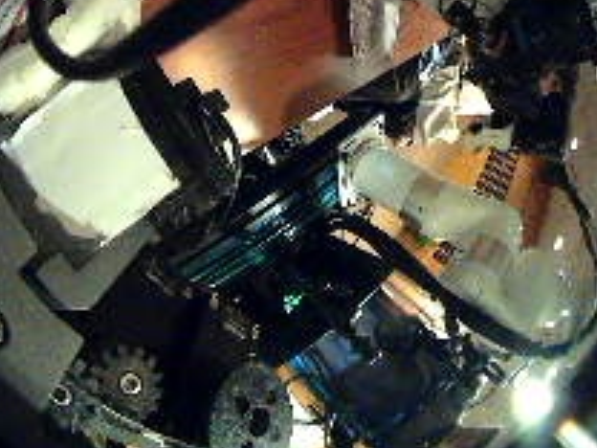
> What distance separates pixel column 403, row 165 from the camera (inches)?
around 13.9 in
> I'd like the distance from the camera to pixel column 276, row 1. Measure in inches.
around 4.1 in
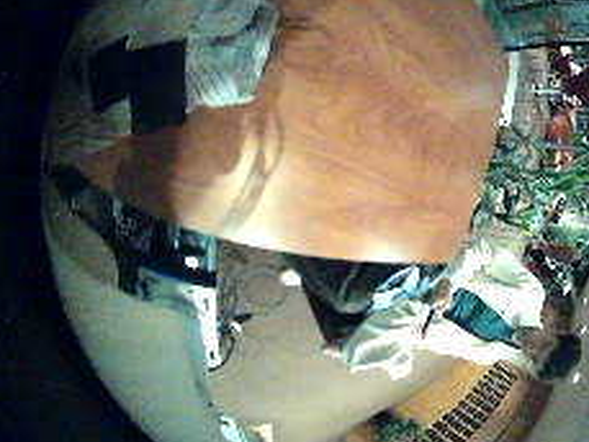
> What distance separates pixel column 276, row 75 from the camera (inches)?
around 6.8 in
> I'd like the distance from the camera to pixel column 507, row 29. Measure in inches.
around 8.3 in
